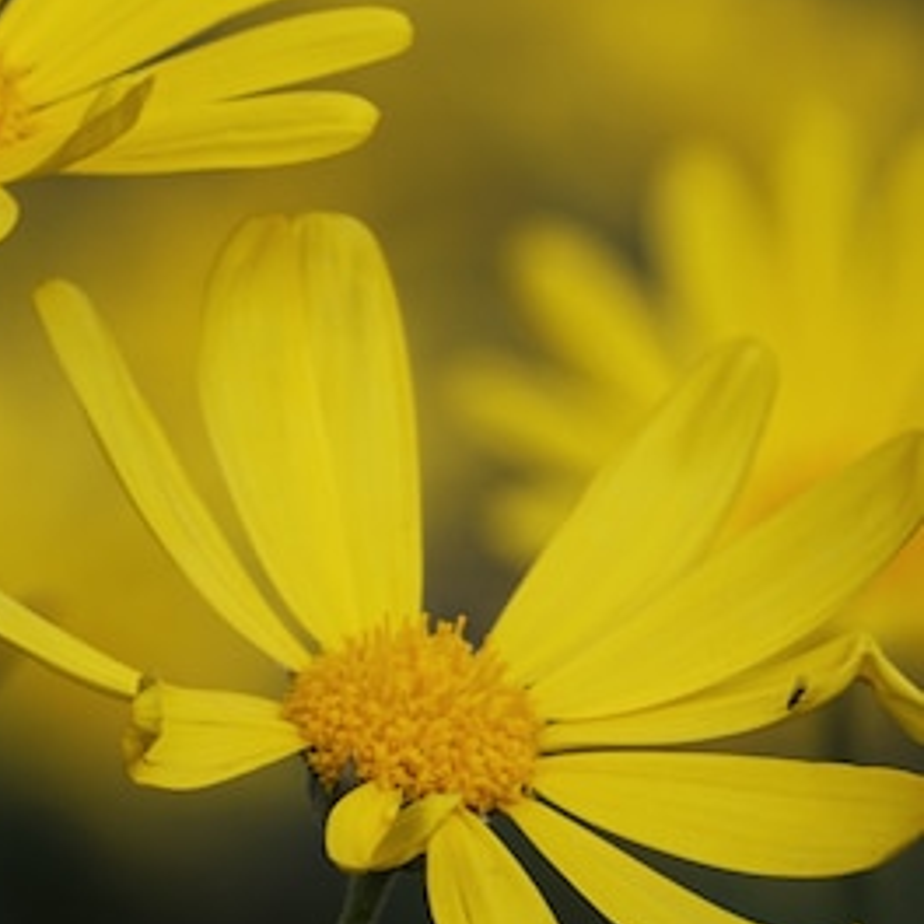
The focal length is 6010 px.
Between the curved petal near (x=316, y=418) and the yellow flower disc near (x=418, y=715), the distance is 0.023 metres.
As far as I can tell, the yellow flower disc near (x=418, y=715) is 0.305 metres from the camera.
The curved petal near (x=316, y=418) appears at a camera distance of 0.321 metres.
The photo places point (x=603, y=575) at a depth of 0.319 metres.
The 3D distance between point (x=435, y=757) and point (x=593, y=414) comes to 0.140 metres.
In this image, the depth of point (x=435, y=757) is roughly 0.303 metres.
Point (x=264, y=435) lies at roughly 0.321 metres from the camera.
From where the picture was taken, point (x=593, y=414) is about 0.442 metres away.
